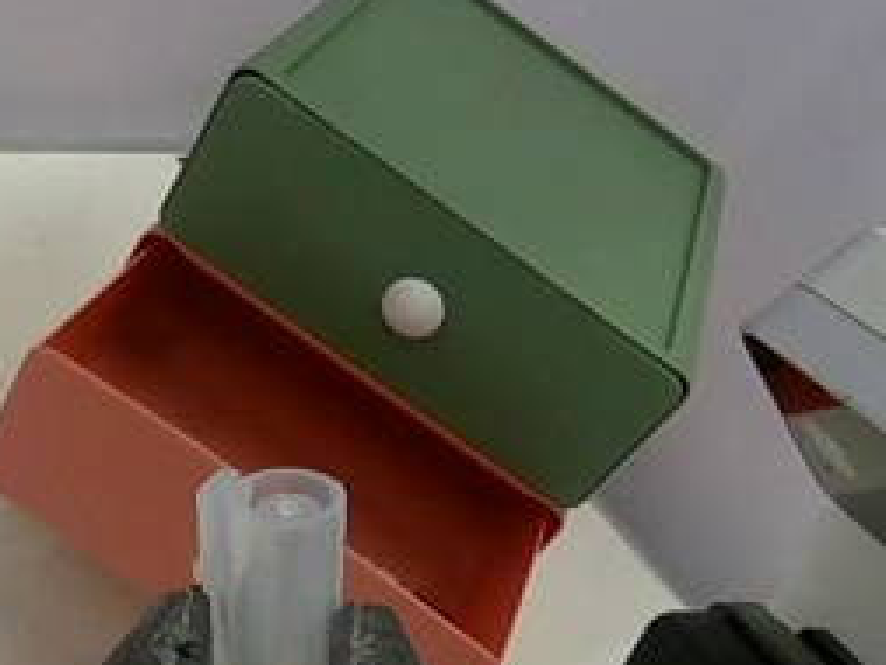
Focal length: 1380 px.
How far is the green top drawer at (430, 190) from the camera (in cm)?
46.1
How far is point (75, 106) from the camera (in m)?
0.815
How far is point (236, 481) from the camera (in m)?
0.143
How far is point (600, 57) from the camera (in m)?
0.831
